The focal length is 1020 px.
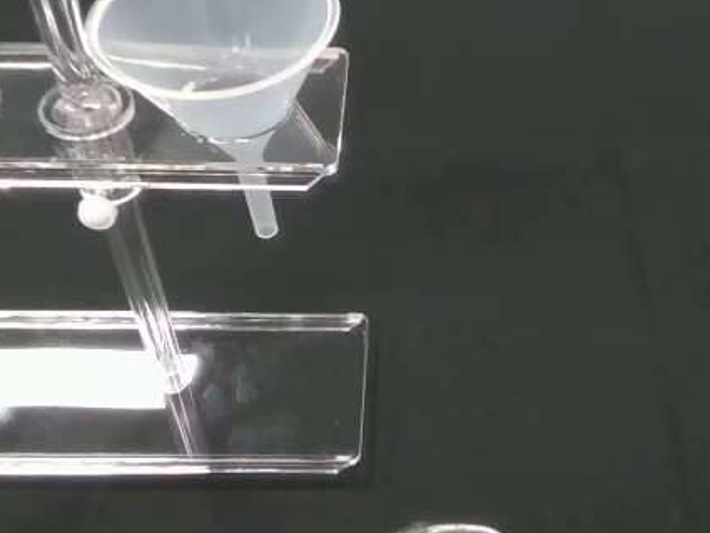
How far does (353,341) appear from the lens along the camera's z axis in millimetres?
553

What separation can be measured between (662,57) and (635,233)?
0.183 metres

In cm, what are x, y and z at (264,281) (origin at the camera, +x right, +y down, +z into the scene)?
(-5.1, 0.9, 58.7)

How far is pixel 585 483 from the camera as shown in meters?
0.486

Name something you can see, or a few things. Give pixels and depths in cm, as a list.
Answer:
- translucent plastic funnel (214, 39): 39.1 cm

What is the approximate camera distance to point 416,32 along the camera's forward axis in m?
0.753

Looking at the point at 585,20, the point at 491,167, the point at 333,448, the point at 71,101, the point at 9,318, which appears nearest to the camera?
the point at 71,101

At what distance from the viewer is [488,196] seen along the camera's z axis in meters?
0.629

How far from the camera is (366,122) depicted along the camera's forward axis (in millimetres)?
684

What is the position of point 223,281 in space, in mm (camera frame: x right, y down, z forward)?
(-75, 9, 588)

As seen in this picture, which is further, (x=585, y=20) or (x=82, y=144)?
(x=585, y=20)

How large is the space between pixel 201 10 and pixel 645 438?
29.4cm

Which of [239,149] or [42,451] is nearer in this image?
[239,149]

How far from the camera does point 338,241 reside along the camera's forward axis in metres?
0.607

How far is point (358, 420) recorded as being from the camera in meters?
0.517

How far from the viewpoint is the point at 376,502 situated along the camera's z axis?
485 millimetres

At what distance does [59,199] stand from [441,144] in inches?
9.46

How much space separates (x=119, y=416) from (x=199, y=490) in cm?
6.3
